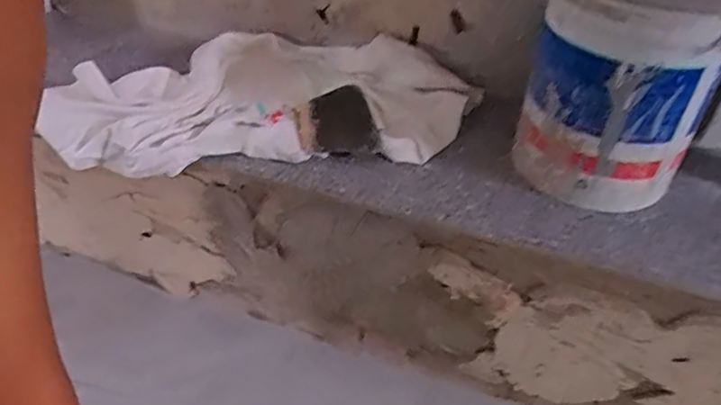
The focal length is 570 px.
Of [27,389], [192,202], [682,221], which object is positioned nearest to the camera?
[27,389]

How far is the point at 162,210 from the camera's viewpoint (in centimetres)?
73.8

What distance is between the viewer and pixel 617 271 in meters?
0.520

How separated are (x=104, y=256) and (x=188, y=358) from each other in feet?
0.649

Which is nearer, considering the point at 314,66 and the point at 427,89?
the point at 427,89

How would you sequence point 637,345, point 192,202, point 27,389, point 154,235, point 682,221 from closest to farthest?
point 27,389
point 637,345
point 682,221
point 192,202
point 154,235

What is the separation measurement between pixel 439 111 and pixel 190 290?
0.448 metres

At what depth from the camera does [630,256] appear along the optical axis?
515 millimetres

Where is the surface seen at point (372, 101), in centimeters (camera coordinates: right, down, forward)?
(1.5, -12.6, 70.2)

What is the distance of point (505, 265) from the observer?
1.895 feet

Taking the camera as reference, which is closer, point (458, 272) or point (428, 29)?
point (458, 272)

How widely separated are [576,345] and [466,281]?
0.135m

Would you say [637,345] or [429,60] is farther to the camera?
[429,60]

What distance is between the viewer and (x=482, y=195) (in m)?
0.587

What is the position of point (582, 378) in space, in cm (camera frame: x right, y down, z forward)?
(24.9, 19.7, 63.4)

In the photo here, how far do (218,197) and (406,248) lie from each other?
0.775 feet

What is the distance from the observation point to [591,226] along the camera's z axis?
0.561 m

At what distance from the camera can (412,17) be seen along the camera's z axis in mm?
743

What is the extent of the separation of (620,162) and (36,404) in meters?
0.499

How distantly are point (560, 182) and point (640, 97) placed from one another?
0.148m

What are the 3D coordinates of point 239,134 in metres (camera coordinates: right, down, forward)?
(-0.141, -0.079, 0.659)

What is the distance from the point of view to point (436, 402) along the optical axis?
2.367 ft

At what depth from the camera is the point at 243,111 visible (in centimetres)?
69.5
